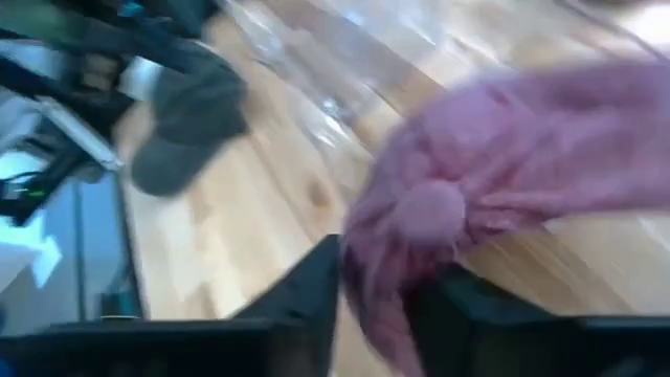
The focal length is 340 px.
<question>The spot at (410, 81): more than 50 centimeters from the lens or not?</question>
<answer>no</answer>
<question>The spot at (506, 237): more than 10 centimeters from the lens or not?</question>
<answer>yes</answer>
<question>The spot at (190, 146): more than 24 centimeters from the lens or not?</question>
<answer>yes</answer>
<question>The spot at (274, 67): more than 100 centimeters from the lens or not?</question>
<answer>no</answer>
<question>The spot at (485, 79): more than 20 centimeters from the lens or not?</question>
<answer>yes</answer>
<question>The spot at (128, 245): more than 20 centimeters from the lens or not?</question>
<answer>yes</answer>
